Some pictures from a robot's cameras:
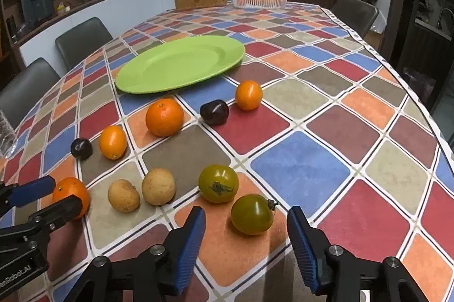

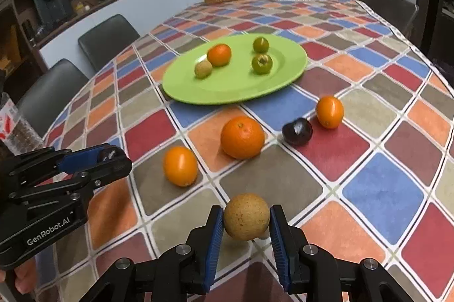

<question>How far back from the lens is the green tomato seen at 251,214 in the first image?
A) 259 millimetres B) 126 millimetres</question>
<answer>B</answer>
